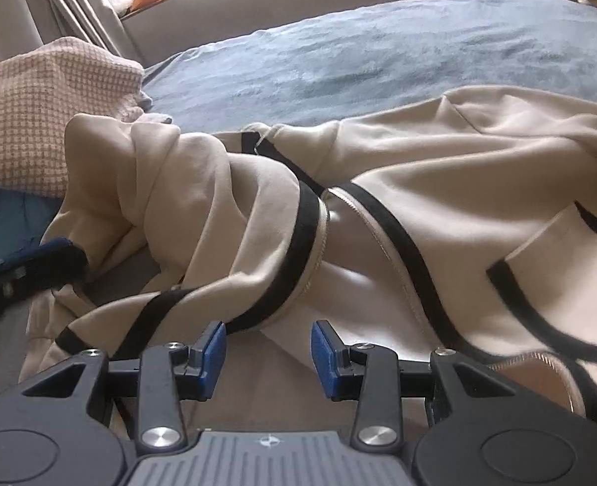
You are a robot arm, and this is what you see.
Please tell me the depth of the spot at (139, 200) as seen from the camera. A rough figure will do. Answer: 12 inches.
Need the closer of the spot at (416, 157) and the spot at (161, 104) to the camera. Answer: The spot at (416, 157).
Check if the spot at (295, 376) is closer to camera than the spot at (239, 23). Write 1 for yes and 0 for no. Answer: 1
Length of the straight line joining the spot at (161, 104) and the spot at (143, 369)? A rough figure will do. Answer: 27 inches.
